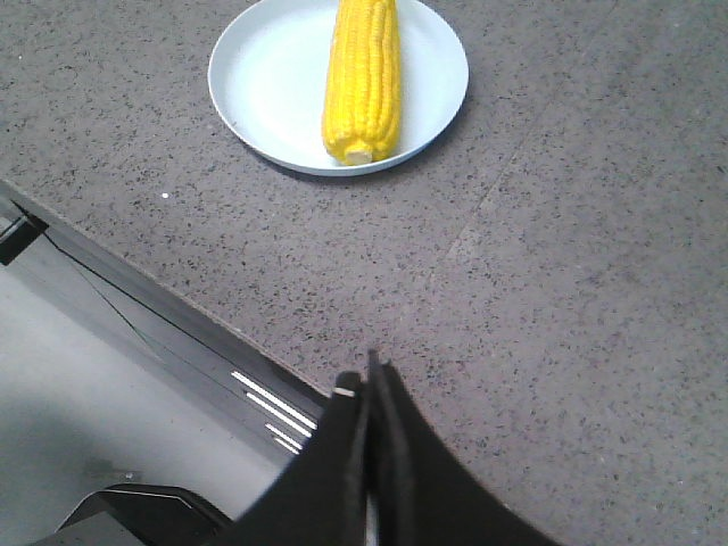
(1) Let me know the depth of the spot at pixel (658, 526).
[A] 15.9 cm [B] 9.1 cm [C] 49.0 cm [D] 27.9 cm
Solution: D
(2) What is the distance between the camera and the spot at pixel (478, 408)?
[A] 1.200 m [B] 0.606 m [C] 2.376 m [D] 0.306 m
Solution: D
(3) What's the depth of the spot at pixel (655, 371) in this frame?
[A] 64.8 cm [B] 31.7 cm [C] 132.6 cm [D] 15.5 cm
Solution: B
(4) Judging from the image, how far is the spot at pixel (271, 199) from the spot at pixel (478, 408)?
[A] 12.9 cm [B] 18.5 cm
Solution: B
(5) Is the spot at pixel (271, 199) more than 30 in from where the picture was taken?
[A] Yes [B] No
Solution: B
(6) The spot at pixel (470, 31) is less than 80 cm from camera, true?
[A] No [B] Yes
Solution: B
